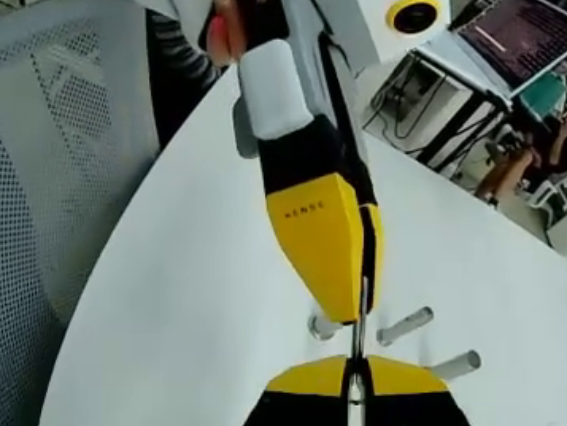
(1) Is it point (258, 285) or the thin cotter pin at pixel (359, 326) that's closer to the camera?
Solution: The thin cotter pin at pixel (359, 326), it seems.
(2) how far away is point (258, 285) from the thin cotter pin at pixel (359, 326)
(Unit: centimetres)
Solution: 17.6 cm
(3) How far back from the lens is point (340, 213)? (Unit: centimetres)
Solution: 10.3 cm from the camera.
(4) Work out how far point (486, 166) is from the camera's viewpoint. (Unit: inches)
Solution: Roughly 82.3 in from the viewpoint.
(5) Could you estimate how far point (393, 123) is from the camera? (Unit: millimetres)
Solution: Roughly 2245 mm from the viewpoint.
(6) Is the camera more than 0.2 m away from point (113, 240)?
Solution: Yes
